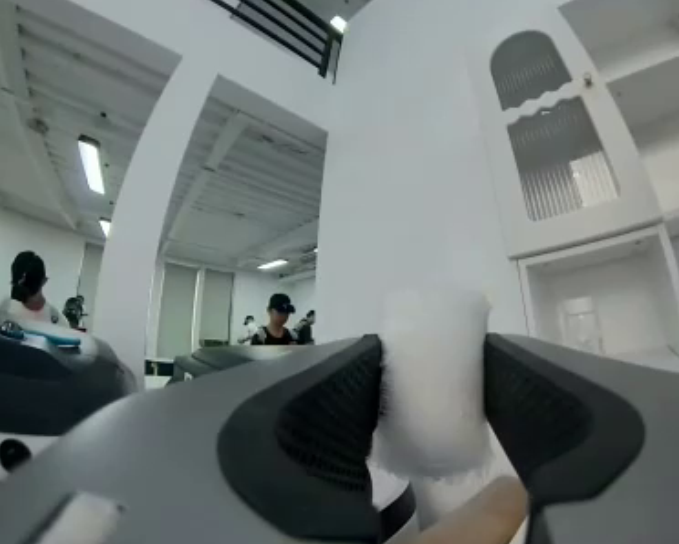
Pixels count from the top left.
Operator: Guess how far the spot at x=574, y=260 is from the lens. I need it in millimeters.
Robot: Measured from the camera, the spot at x=574, y=260 is 419 millimeters away.
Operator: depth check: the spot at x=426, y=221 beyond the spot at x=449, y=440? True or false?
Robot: true
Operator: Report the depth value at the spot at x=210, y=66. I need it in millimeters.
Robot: The spot at x=210, y=66 sits 1224 millimeters from the camera.
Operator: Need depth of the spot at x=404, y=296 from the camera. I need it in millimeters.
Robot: The spot at x=404, y=296 sits 101 millimeters from the camera.
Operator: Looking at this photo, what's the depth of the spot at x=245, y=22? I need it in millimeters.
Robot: The camera sees the spot at x=245, y=22 at a depth of 1553 millimeters.
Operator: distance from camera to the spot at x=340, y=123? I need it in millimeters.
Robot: The camera sees the spot at x=340, y=123 at a depth of 1578 millimeters.
